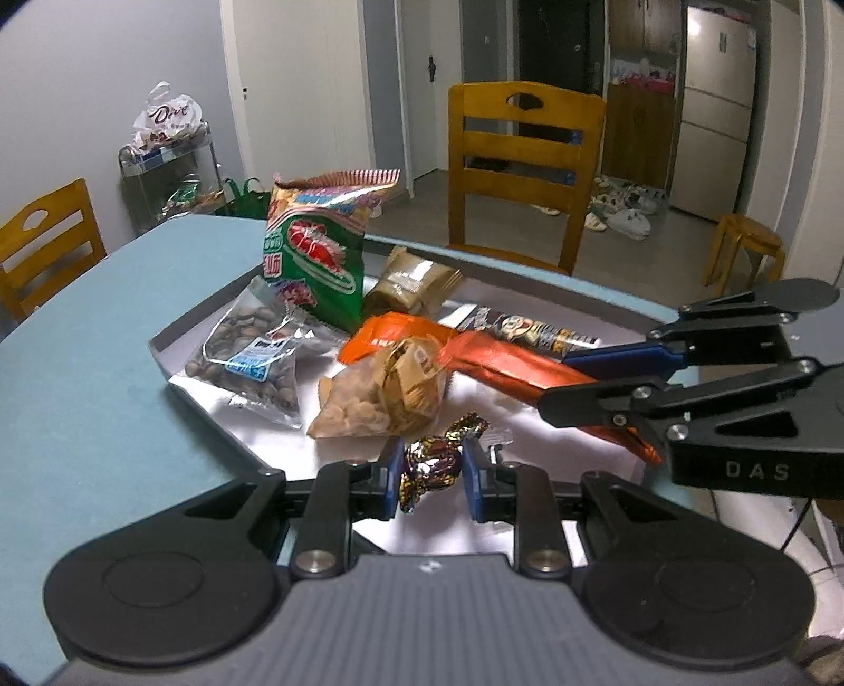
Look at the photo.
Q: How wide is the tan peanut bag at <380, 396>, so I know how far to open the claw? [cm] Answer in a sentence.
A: The real-world width of the tan peanut bag at <380, 396> is close to 4.3 cm.
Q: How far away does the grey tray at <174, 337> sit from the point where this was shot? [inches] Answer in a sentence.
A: Along the camera's viewing axis, the grey tray at <174, 337> is 9.6 in out.
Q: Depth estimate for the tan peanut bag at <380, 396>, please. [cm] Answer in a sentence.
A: Relative to the camera, the tan peanut bag at <380, 396> sits at a depth of 18.5 cm.
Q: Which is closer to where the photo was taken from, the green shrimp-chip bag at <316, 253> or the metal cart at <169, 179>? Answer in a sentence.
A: Comparing how far the green shrimp-chip bag at <316, 253> and the metal cart at <169, 179> are from the camera, the nearer is the green shrimp-chip bag.
